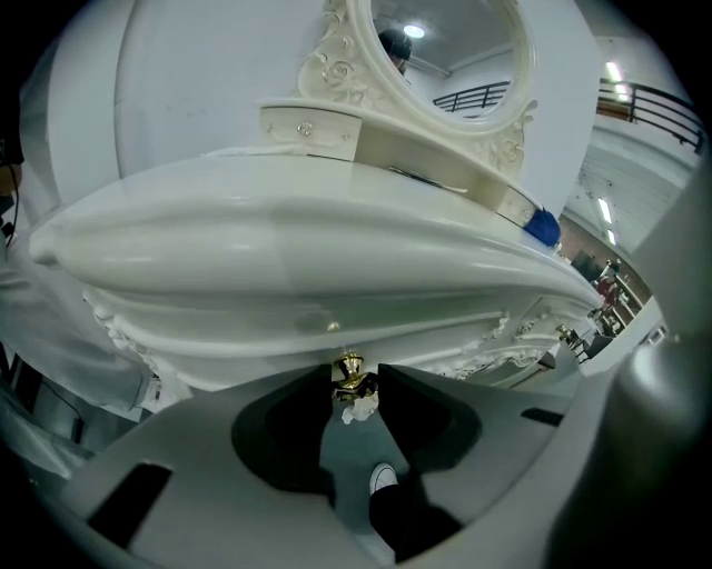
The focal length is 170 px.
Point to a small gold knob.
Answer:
[349, 370]

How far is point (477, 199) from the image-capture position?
38.5 cm

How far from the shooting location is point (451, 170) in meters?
0.32

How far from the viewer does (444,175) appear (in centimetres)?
34.4

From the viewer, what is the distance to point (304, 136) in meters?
0.21

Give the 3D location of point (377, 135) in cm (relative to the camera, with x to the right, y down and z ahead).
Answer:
(4.0, -27.3, 24.5)

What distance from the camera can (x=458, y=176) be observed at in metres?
0.33

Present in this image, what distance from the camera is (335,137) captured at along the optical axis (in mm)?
222

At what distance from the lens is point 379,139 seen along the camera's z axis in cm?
25.7

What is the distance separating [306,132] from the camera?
207mm
